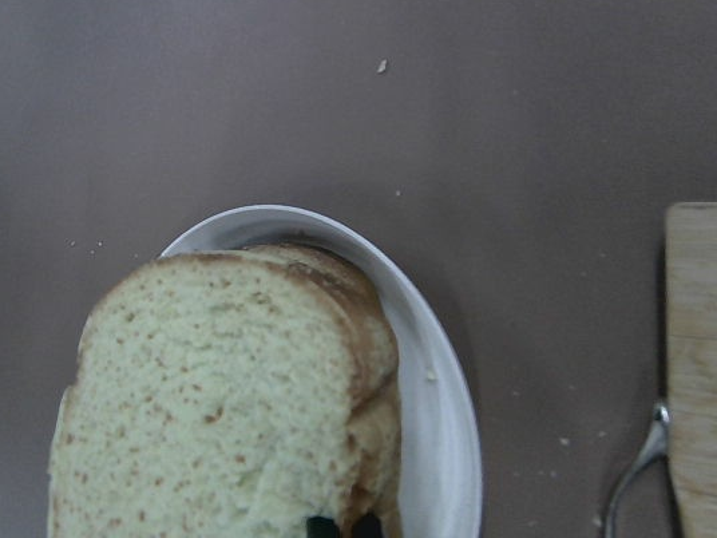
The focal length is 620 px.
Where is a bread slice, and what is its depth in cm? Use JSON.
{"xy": [230, 404], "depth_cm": 15.9}
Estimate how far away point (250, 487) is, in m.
0.151
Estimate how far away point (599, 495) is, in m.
0.214
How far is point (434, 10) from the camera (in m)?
0.272
